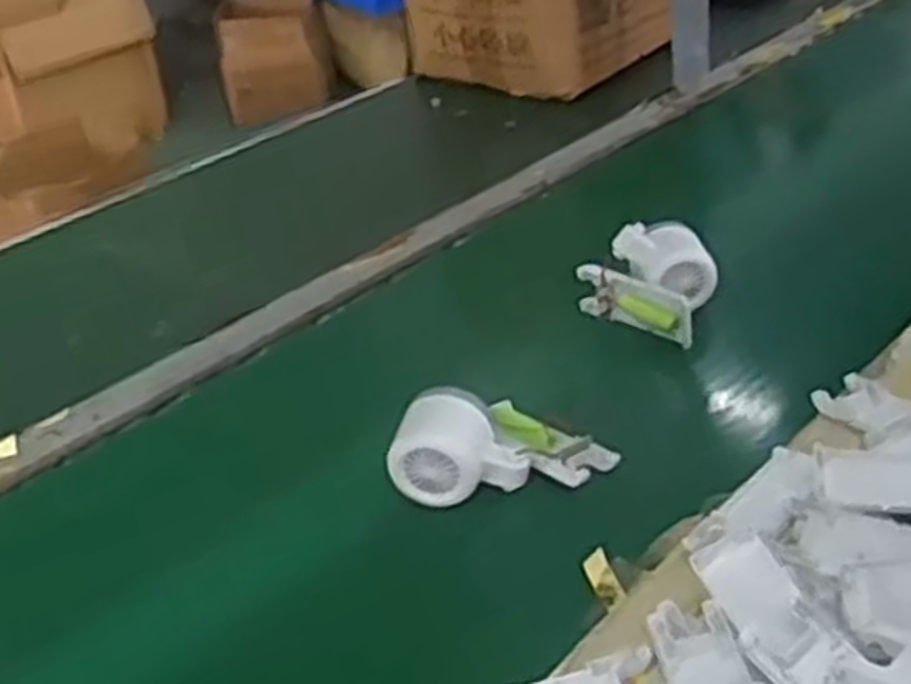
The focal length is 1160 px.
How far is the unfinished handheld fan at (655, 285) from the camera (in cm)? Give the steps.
Edge pixels: (580, 265), (703, 308)
Physical span ≈ 10.0 cm
Span in the image = √((703 - 580)² + (308 - 265)²) = 130 px
Depth = focal length · physical span / span in the image = 1160 · 10.0 / 130 = 89.2 cm
